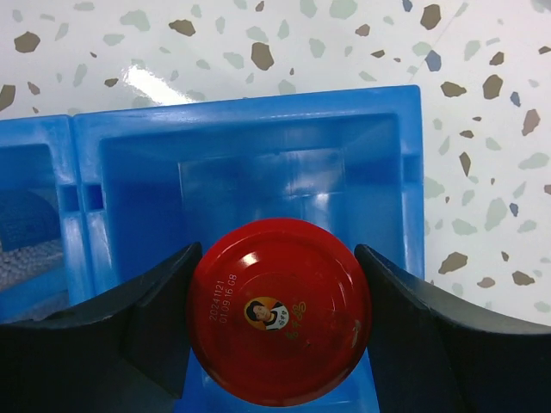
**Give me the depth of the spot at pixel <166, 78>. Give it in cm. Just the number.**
25.1

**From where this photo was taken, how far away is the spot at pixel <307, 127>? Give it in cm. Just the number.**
16.6

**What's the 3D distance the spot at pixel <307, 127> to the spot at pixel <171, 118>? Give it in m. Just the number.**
0.063

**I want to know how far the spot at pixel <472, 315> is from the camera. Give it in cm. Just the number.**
7.0

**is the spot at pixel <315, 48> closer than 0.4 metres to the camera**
yes

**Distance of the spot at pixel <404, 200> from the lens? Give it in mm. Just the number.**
150

